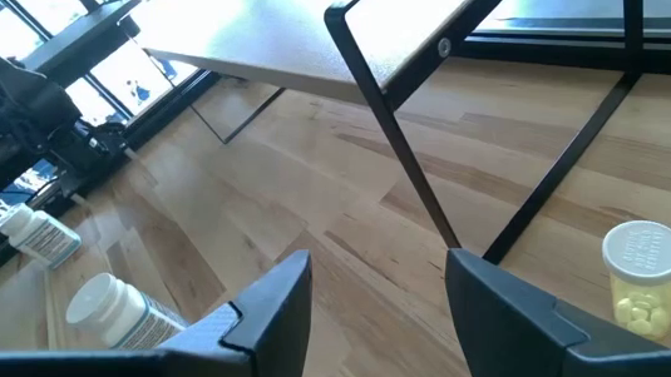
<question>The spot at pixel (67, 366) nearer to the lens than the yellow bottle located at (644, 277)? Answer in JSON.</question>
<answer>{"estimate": true}</answer>
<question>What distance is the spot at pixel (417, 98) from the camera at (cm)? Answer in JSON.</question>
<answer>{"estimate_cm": 40.9}</answer>
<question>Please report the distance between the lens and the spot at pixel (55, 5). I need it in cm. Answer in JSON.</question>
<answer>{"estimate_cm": 174.4}</answer>
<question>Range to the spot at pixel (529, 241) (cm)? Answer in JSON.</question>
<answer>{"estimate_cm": 25.0}</answer>
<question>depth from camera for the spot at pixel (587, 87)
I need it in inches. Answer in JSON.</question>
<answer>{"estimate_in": 12.3}</answer>
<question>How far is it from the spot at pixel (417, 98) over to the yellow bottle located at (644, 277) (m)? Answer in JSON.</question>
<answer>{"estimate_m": 0.290}</answer>
